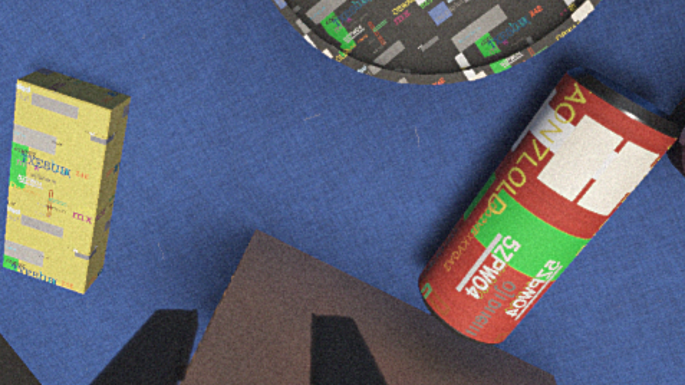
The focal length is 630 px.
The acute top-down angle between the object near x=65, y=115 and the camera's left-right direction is 73°.
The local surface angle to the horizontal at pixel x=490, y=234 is 44°.
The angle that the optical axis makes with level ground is 65°.
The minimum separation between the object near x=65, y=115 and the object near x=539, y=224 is 17.6 cm.
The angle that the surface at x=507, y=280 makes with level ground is 3°.
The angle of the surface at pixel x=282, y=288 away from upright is 0°.
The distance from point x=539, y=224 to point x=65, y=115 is 23.6 cm.
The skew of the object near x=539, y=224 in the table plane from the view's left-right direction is 62°.
